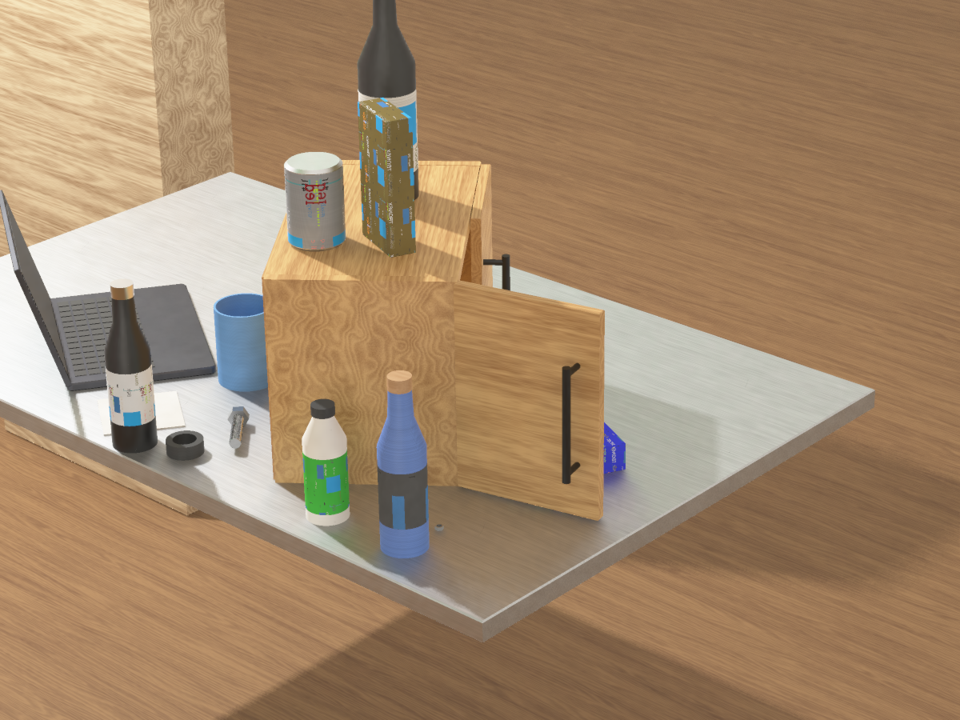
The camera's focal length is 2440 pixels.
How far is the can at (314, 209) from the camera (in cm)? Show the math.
True span ≈ 12.4 cm
Endpoints: (312, 152), (317, 250)
Span in pixels = √((317 - 312)² + (250 - 152)²) = 98 px
Depth = focal length × true span / span in pixels = 2440 × 12.4 / 98 = 308.7 cm
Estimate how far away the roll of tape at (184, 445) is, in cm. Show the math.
True span ≈ 4.9 cm
Endpoints: (166, 445), (203, 445)
Span in pixels = 203 - 166 = 37 px
Depth = focal length × true span / span in pixels = 2440 × 4.9 / 37 = 323.1 cm
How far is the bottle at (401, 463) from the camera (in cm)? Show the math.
True span ≈ 23.7 cm
Endpoints: (399, 370), (404, 557)
Span in pixels = √((404 - 399)² + (557 - 370)²) = 187 px
Depth = focal length × true span / span in pixels = 2440 × 23.7 / 187 = 309.2 cm
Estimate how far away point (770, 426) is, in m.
3.256
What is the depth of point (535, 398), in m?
2.997
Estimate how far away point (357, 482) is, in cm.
312.4
